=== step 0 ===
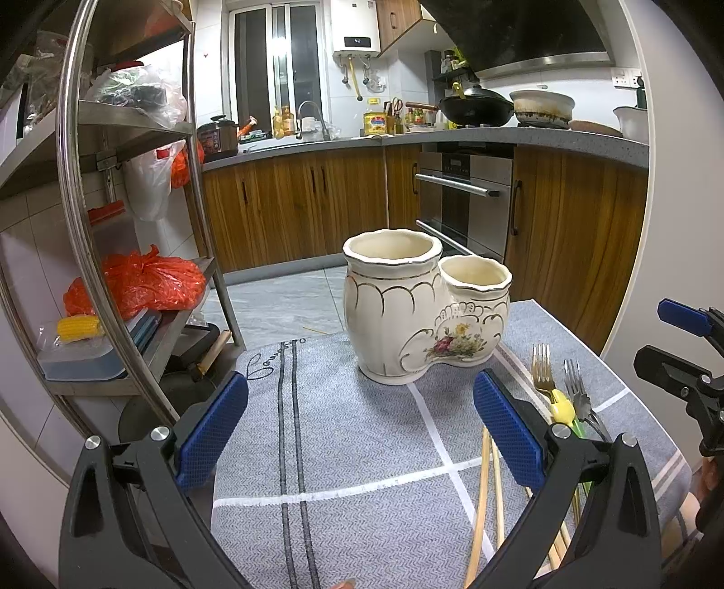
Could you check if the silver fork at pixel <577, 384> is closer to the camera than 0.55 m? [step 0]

Yes.

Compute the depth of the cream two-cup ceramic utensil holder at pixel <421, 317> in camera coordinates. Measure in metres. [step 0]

0.219

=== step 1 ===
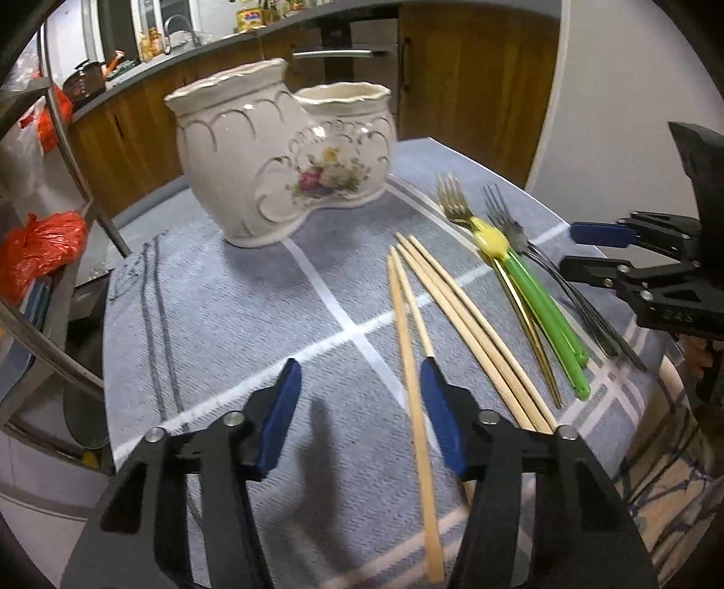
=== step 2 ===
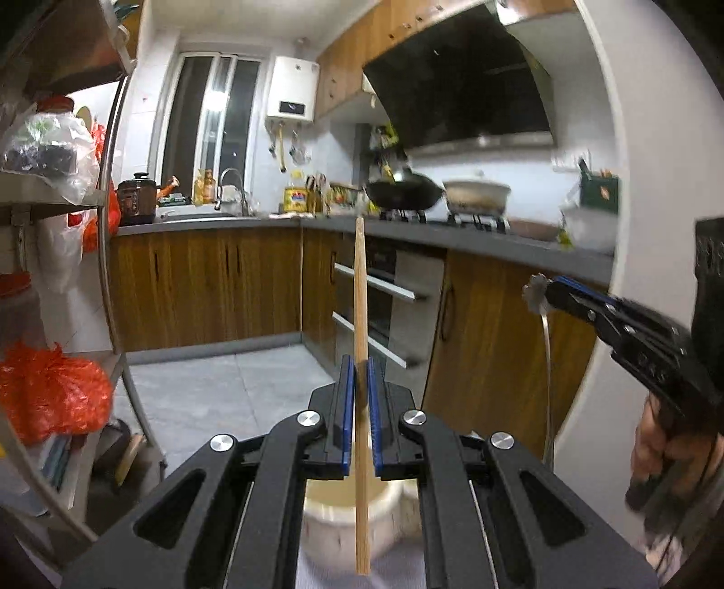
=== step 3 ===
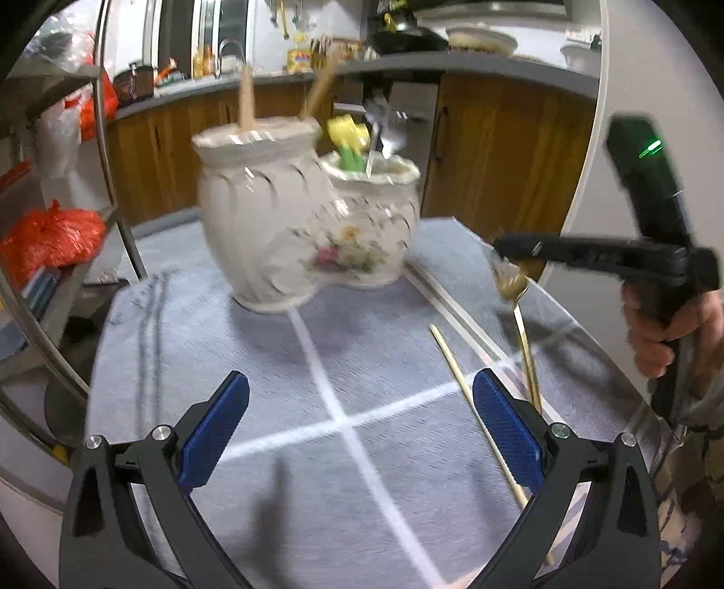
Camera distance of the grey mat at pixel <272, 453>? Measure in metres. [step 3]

0.129

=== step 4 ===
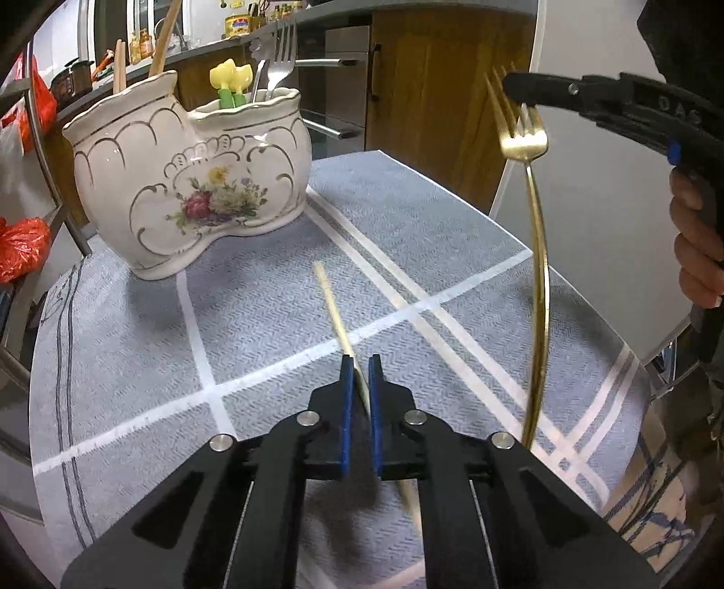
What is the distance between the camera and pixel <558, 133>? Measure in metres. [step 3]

0.319

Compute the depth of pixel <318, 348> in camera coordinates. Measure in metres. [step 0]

0.313

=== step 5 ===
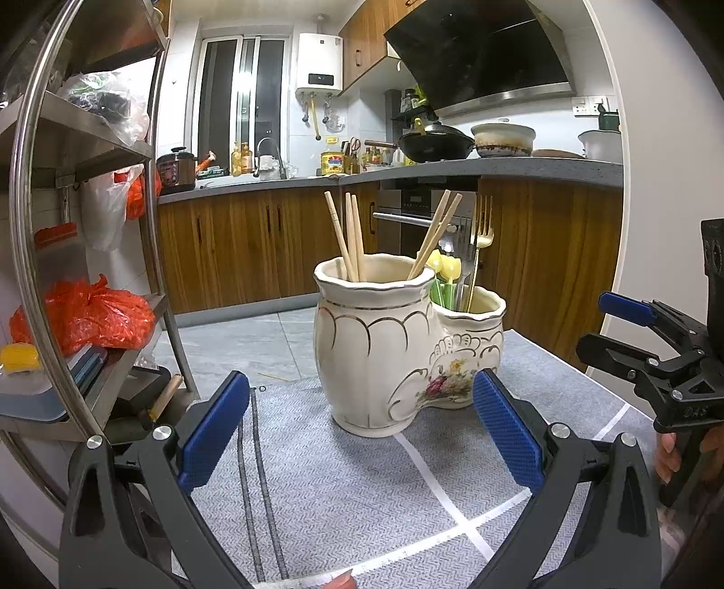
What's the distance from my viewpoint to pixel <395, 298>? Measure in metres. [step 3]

0.230

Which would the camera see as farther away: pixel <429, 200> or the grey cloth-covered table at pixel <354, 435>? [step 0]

pixel <429, 200>

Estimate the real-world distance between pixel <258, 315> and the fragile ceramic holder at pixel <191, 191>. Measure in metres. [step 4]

0.088

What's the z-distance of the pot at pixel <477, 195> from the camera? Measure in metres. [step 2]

0.788

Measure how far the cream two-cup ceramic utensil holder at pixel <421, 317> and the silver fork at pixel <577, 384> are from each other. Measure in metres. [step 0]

0.202

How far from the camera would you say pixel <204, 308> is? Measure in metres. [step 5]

1.463

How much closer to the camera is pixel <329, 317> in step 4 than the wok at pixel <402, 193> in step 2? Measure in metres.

0.931

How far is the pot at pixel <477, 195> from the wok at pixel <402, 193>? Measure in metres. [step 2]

0.368

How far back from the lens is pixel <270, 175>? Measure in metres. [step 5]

1.769

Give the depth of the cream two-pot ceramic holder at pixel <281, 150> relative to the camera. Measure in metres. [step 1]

0.152

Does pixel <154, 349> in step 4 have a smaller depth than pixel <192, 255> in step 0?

Yes.

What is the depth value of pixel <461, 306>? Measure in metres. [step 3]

0.228

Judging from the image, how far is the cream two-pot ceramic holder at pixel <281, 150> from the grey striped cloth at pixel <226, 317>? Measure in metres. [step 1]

0.113

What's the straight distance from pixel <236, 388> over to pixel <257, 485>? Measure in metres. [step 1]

0.055

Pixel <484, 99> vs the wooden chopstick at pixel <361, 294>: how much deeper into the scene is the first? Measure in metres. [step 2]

0.679

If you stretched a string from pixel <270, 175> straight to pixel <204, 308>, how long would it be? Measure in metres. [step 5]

1.019

